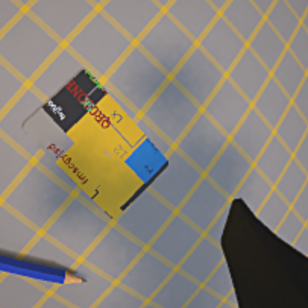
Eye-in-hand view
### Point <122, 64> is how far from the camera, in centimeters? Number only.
20.2

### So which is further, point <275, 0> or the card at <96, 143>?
point <275, 0>

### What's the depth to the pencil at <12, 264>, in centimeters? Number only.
18.3

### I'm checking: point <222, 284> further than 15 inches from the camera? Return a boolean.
false

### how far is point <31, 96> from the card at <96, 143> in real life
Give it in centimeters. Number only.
5.0

